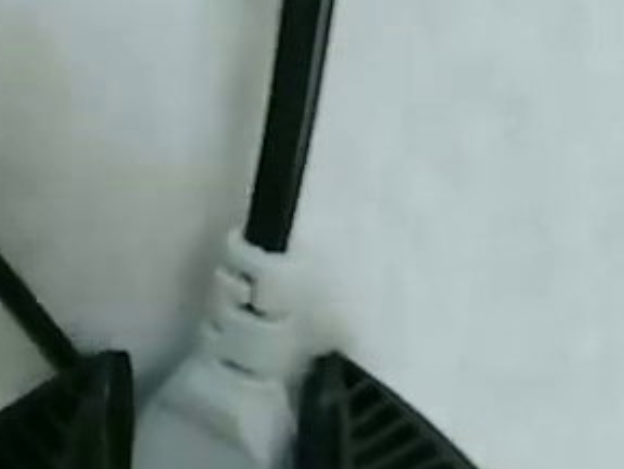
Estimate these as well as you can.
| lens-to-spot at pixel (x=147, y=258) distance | 0.123 metres. |
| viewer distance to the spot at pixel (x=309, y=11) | 0.107 metres. |
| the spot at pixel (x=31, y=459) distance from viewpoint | 0.105 metres. |
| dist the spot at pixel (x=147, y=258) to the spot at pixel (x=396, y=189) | 0.032 metres. |
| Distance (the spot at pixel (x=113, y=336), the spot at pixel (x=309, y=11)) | 0.051 metres. |
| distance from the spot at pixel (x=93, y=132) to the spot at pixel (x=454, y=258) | 0.050 metres. |
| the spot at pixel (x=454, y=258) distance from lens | 0.130 metres. |
